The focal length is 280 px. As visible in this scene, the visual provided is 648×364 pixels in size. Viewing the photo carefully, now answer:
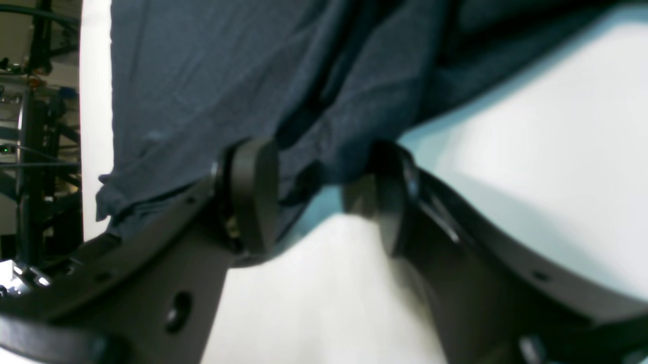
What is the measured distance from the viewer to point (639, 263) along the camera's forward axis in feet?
0.258

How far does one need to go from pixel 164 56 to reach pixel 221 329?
277 mm

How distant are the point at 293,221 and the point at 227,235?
0.226 ft

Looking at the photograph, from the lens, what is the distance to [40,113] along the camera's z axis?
0.721m

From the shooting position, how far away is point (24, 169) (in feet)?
2.216

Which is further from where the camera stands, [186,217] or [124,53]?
[124,53]

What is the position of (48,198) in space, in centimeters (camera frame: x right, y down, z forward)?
(-71.4, 4.1, 70.9)

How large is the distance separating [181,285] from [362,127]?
80 mm

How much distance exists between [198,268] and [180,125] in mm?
209

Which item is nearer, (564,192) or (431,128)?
(564,192)

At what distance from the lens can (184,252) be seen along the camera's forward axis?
70mm

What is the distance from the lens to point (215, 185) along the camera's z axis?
0.280ft

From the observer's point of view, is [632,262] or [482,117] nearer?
[632,262]

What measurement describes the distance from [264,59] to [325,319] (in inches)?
6.49

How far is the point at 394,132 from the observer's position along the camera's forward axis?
10.9cm

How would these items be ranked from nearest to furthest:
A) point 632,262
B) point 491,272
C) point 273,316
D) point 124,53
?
point 491,272 → point 632,262 → point 273,316 → point 124,53

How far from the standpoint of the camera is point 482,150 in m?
0.106

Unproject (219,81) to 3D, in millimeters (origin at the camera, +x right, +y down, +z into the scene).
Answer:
(-85, -82, 225)

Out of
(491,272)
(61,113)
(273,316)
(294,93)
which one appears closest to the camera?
(491,272)

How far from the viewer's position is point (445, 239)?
7.1cm

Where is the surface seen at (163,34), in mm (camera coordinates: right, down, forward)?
(-175, -161, 301)

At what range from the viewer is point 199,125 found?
22.1cm

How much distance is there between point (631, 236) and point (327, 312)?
0.123 m
